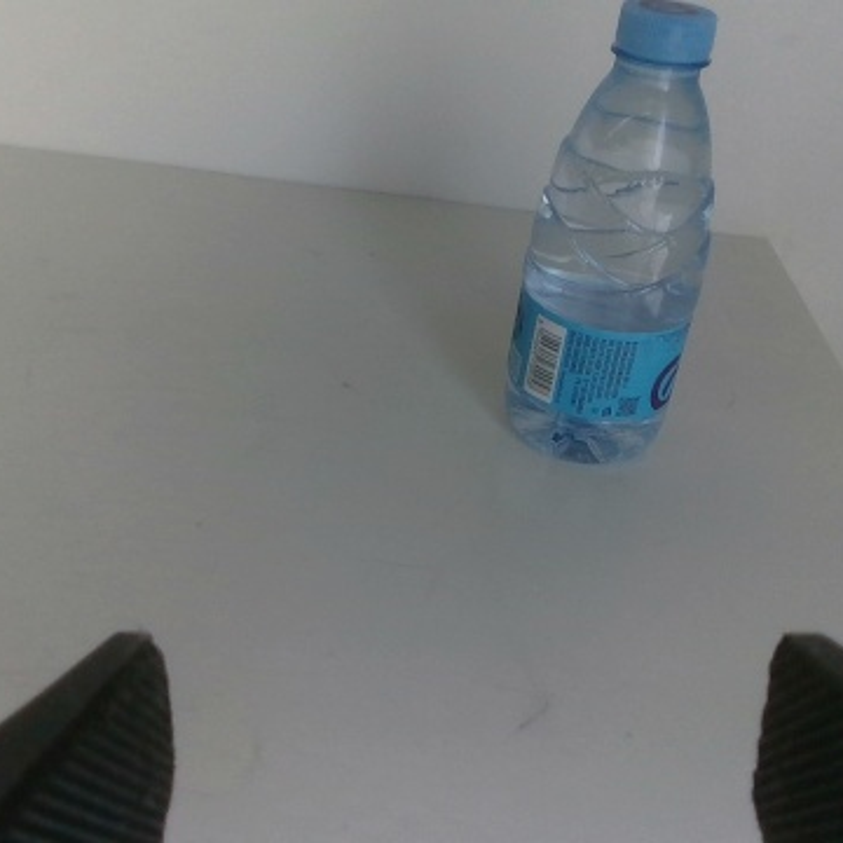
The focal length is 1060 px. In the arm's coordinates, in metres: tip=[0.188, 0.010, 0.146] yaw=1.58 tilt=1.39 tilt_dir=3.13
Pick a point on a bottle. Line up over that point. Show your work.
Bottle: pixel (617, 256)
Going straight down, the gripper lands: below the image
Gap right in the image ≈ 0.068 m
Gap up in the image ≈ 0.261 m
Image right, in the arm's axes = (cos(yaw), sin(yaw)) = (cos(1.58), sin(1.58)) = (-0.009, 1.000)
Image up, in the arm's axes = (-sin(yaw), cos(yaw)) = (-1.000, -0.009)
Move = gap right × image right + gap up × image up = 0.068 × (-0.009, 1.000) + 0.261 × (-1.000, -0.009) = (-0.262, 0.066) m
Target = tip + move = (0.188, 0.010) + (-0.262, 0.066) = (-0.074, 0.076) m
Length of the move = √((-0.262)² + 0.066²) = 0.270 m
Lined up already (within 0.02 m)? 0.270 ≥ 0.02, so no
